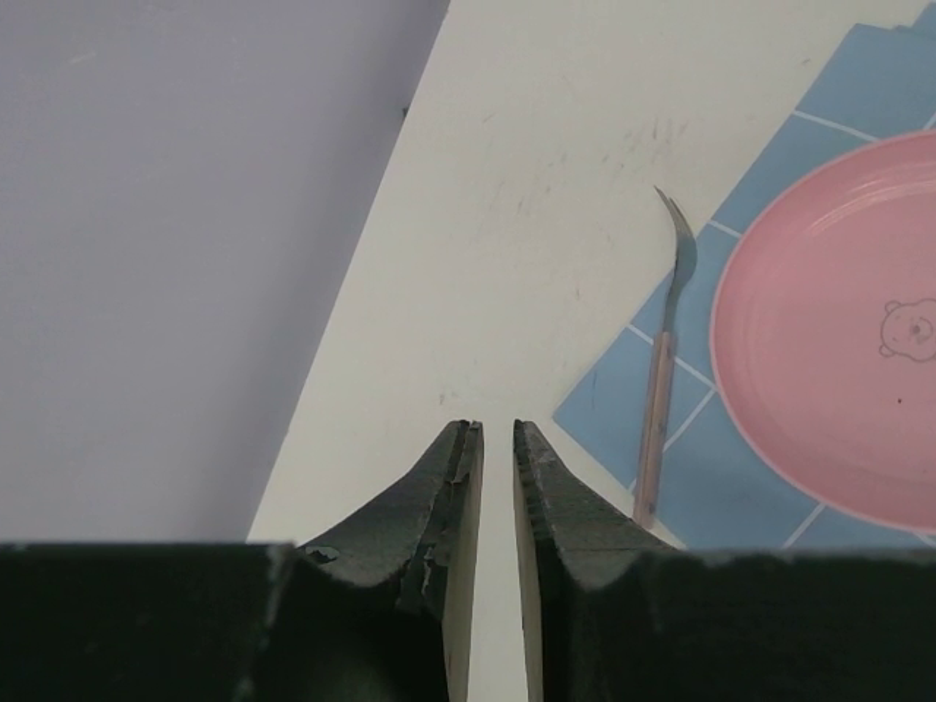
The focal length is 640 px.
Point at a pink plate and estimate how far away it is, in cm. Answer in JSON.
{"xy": [913, 335], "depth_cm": 32.4}
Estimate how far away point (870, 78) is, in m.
0.380
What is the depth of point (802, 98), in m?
0.401
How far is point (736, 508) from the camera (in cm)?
35.3
